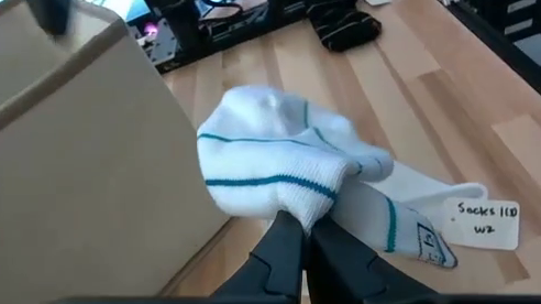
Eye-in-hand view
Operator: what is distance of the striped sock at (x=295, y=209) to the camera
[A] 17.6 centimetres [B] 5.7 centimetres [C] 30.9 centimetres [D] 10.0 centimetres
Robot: [D]
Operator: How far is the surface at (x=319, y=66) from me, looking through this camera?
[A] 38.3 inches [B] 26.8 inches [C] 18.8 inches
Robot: [C]
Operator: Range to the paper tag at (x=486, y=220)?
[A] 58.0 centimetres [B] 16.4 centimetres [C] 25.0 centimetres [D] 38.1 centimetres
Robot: [C]
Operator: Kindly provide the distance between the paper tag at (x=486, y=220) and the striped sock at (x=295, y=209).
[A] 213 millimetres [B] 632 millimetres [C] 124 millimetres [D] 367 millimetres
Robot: [A]
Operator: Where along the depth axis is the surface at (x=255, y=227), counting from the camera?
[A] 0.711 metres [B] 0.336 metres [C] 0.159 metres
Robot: [B]
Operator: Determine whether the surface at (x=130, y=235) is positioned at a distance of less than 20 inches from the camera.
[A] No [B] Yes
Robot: [B]
